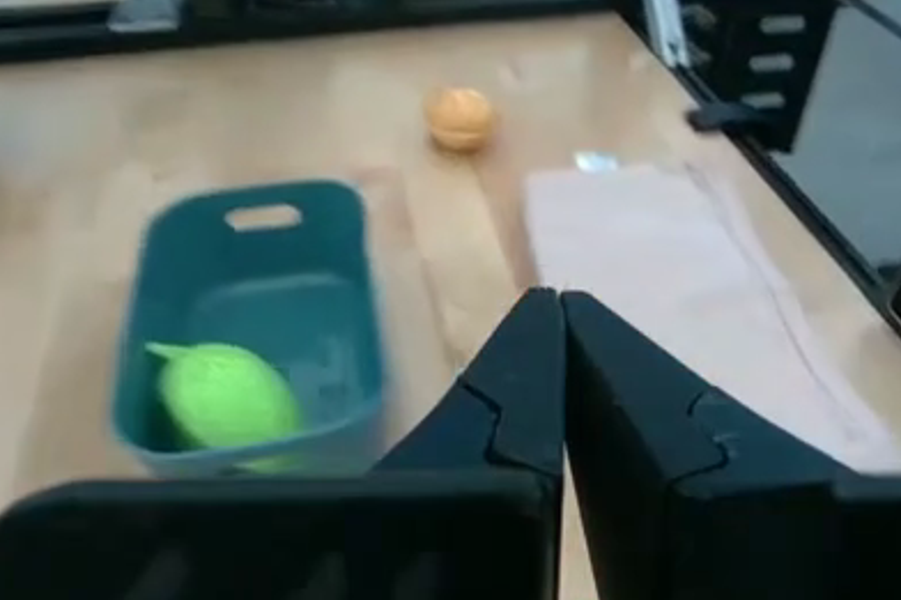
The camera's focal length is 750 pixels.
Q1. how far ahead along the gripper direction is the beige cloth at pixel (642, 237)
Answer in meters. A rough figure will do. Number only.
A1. 0.30

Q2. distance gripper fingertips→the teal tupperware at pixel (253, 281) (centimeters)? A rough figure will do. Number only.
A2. 32

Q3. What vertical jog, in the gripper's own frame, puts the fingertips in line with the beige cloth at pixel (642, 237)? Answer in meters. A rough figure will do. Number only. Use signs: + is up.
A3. -0.11

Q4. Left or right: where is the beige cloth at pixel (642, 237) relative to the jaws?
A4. right

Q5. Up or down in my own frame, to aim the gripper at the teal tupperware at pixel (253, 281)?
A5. down

